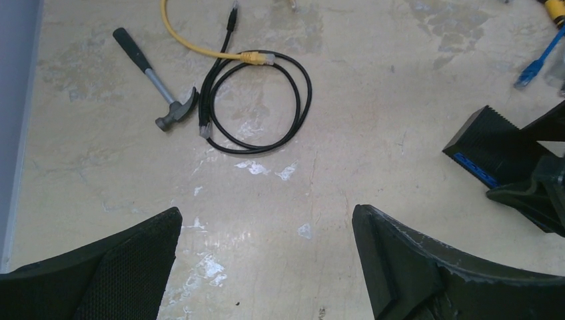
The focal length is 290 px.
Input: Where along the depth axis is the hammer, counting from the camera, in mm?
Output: 344
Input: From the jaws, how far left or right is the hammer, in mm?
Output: 121 left
